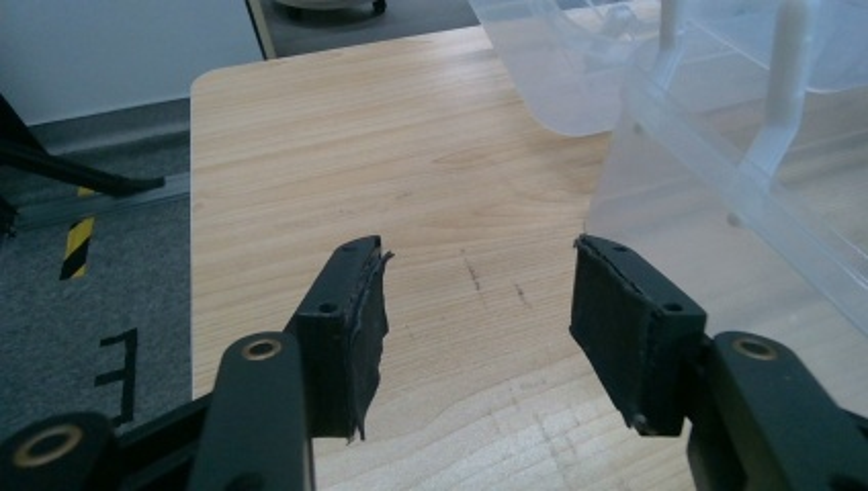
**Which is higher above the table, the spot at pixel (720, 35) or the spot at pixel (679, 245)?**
The spot at pixel (720, 35)

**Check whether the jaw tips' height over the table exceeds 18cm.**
No

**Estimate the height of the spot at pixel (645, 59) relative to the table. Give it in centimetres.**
10.7cm

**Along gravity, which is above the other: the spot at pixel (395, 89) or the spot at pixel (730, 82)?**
The spot at pixel (730, 82)

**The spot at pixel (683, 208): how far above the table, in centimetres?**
6.8cm

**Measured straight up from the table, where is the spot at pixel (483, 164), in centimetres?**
0.0cm

